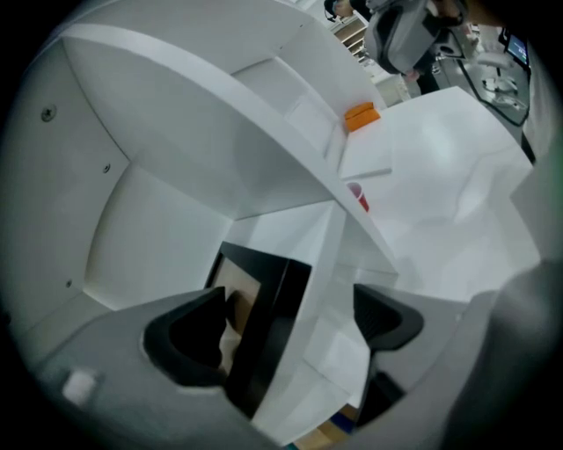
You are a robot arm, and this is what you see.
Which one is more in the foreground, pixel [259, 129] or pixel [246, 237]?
pixel [259, 129]
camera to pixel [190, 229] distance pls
around 21.2 cm
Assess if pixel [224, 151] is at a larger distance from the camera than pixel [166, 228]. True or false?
false
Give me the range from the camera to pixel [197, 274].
around 21.4 cm
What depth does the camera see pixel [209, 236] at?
around 23.2 cm
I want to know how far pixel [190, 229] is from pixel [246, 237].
around 13.8 cm
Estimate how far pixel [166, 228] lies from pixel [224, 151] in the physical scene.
around 21.5 cm
